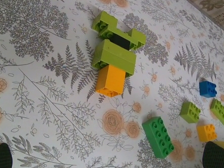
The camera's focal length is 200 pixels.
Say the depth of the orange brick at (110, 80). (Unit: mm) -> Around 297 millimeters.
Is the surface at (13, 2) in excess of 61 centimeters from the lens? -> No
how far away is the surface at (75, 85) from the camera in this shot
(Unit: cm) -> Somewhere near 29.8 centimeters.
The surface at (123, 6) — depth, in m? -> Estimated at 0.395 meters.
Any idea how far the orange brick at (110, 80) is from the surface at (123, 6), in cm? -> It's about 18.0 centimeters.
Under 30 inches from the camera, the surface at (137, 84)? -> Yes
